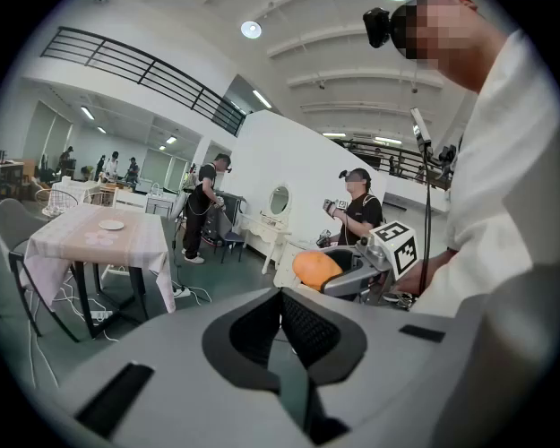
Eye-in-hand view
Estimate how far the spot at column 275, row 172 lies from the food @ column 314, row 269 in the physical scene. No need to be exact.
Around 9 feet
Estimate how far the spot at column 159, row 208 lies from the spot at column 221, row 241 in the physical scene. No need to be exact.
Around 7 feet
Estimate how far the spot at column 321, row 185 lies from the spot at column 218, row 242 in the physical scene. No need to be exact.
Around 7 feet
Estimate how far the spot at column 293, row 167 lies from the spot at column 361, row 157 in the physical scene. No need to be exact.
Around 8 feet
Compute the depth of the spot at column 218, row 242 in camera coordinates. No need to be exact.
Around 8 feet
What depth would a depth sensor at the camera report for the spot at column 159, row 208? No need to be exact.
Around 9 feet
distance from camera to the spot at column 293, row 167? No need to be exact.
Around 9 feet
